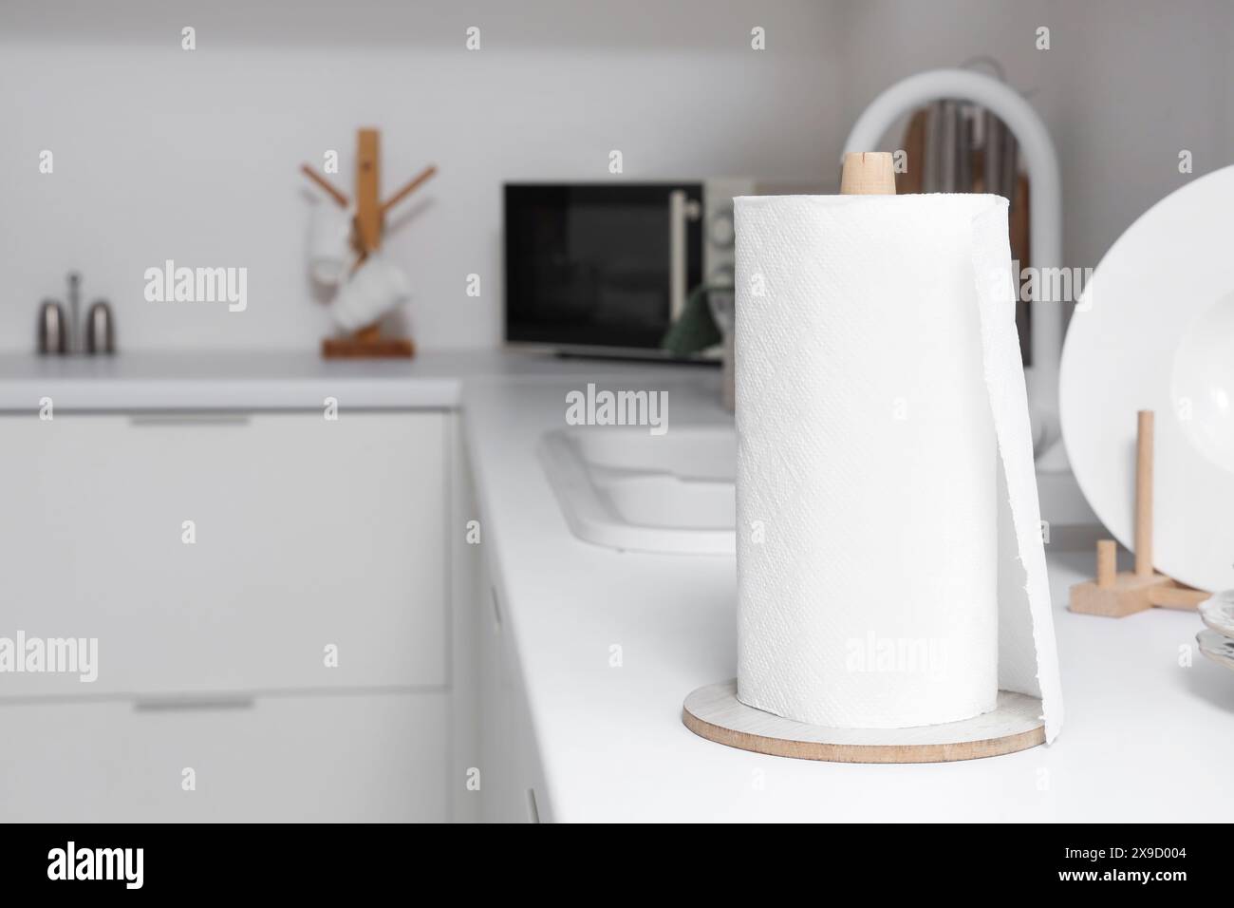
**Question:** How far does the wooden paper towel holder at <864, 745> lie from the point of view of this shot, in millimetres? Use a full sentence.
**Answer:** The camera sees the wooden paper towel holder at <864, 745> at a depth of 1196 mm.

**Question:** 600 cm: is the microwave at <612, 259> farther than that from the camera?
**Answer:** No.

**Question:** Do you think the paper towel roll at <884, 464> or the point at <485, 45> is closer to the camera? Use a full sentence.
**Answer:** Checking the paper towel roll at <884, 464> against the point at <485, 45>, the one with less depth is the paper towel roll at <884, 464>.

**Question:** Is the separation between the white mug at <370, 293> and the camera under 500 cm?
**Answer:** Yes.

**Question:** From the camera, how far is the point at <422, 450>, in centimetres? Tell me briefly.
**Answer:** The point at <422, 450> sits 253.7 cm from the camera.

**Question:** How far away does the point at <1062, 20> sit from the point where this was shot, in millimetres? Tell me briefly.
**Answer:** The point at <1062, 20> is at a depth of 2232 mm.

